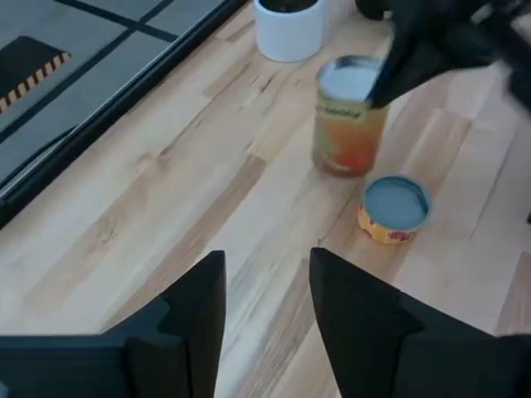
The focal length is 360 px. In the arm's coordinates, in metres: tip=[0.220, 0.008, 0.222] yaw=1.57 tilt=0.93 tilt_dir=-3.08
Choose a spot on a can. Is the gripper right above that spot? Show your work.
Can: at (396, 206)
Spot straight below the gripper: (269, 375)
Offset right in the picture ≈ 0.132 m
Offset up in the picture ≈ 0.146 m
Picture right, in the arm's axes = (cos(yaw), sin(yaw)) = (cos(1.57), sin(1.57)) = (0.001, 1.000)
Picture up, in the arm's axes = (-sin(yaw), cos(yaw)) = (-1.000, 0.001)
Move = offset right × picture right + offset up × picture up = 0.132 × (0.001, 1.000) + 0.146 × (-1.000, 0.001) = (-0.146, 0.132) m
Goal = tip + move = (0.220, 0.008) + (-0.146, 0.132) = (0.074, 0.140) m
Length of the move = √((-0.146)² + 0.132²) = 0.197 m
Lined up (within 0.02 m)? 0.197 ≥ 0.02, so no
